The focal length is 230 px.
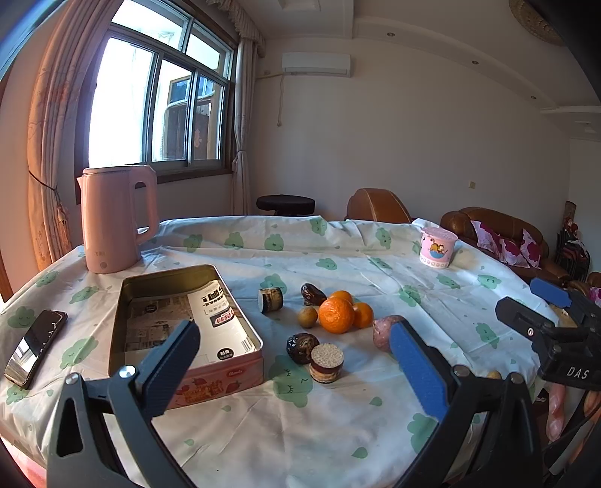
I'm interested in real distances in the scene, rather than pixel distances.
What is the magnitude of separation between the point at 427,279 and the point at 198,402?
1.562 ft

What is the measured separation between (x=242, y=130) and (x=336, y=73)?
4.233ft

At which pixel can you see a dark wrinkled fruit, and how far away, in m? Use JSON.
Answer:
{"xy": [301, 347], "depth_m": 0.228}

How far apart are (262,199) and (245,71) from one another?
1469 mm

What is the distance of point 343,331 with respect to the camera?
269 mm

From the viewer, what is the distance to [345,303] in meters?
0.272

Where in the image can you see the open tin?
(180,323)

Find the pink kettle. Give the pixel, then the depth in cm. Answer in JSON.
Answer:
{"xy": [115, 217], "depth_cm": 34.9}

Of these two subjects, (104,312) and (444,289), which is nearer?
(104,312)

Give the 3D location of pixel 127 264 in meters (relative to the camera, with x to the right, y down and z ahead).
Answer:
(-0.350, 0.015, 0.389)

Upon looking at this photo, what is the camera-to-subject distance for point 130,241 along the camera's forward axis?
394 millimetres

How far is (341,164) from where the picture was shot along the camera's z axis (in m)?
2.423

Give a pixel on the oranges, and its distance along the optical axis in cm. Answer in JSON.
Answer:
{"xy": [338, 313], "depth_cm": 26.6}

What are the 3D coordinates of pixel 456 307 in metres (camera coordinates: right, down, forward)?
(0.295, 0.091, 0.335)

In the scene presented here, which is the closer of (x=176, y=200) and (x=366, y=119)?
(x=176, y=200)

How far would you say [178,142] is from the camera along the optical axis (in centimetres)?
155.3

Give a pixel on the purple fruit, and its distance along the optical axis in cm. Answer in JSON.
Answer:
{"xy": [384, 330], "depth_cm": 23.5}

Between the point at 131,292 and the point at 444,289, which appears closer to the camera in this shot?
the point at 131,292

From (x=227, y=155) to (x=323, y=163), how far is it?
1084 mm

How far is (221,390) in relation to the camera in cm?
17.7

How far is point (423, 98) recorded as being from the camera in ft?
6.263

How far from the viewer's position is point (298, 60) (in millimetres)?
1911
